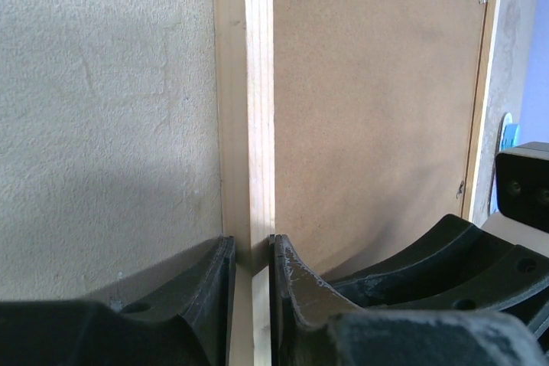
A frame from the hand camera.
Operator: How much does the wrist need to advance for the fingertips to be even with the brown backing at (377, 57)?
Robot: 5.0 inches.
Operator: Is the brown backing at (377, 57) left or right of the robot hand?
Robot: Right.
